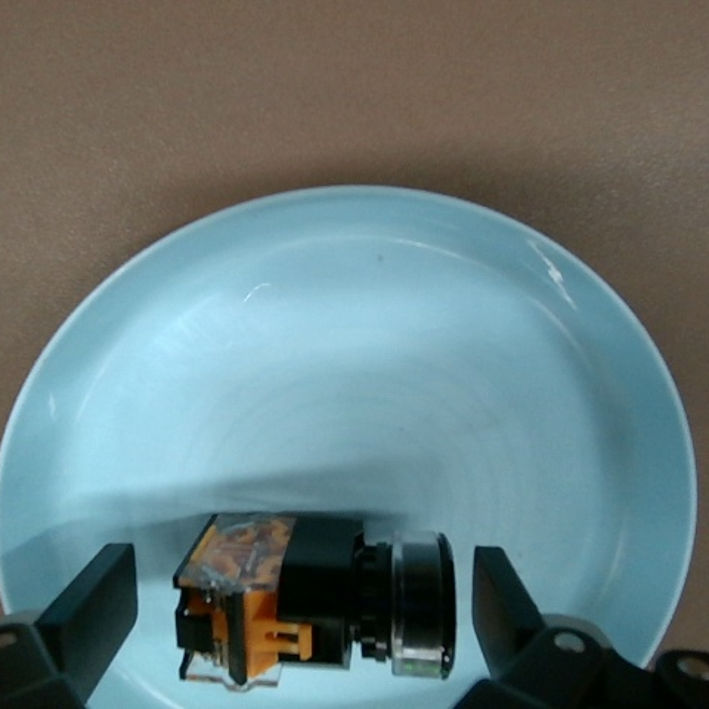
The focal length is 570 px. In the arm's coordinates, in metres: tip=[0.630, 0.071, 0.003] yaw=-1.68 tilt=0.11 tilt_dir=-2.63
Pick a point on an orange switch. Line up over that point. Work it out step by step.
Orange switch: at (307, 598)
Spot straight below the gripper: (304, 577)
Gap right in the image ~ 0.001 m
Gap up in the image ~ 0.012 m (measured parallel to the ground, though from here the point appears below the landing spot)
Image right, in the arm's axes = (cos(yaw), sin(yaw)) = (cos(-1.68), sin(-1.68)) = (-0.109, -0.994)
Image up, in the arm's axes = (-sin(yaw), cos(yaw)) = (0.994, -0.109)
Move = gap right * image right + gap up * image up = 0.001 * (-0.109, -0.994) + 0.012 * (0.994, -0.109) = (0.012, -0.002) m
Target = tip + move = (0.630, 0.071) + (0.012, -0.002) = (0.642, 0.069) m
Distance to move = sqrt(0.012**2 + (-0.002)**2) = 0.012 m
Lined up already (within 0.02 m)? 0.012 < 0.02, so yes
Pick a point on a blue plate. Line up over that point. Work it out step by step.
Blue plate: at (350, 340)
Spot straight below the gripper: (304, 577)
Gap right in the image ~ 0.014 m
Gap up in the image ~ 0.068 m
Image right, in the arm's axes = (cos(yaw), sin(yaw)) = (cos(-1.68), sin(-1.68)) = (-0.109, -0.994)
Image up, in the arm's axes = (-sin(yaw), cos(yaw)) = (0.994, -0.109)
Move = gap right * image right + gap up * image up = 0.014 * (-0.109, -0.994) + 0.068 * (0.994, -0.109) = (0.066, -0.021) m
Target = tip + move = (0.630, 0.071) + (0.066, -0.021) = (0.696, 0.050) m
Distance to move = sqrt(0.066**2 + (-0.021)**2) = 0.069 m
Lined up already (within 0.02 m)? 0.069 >= 0.02, so no
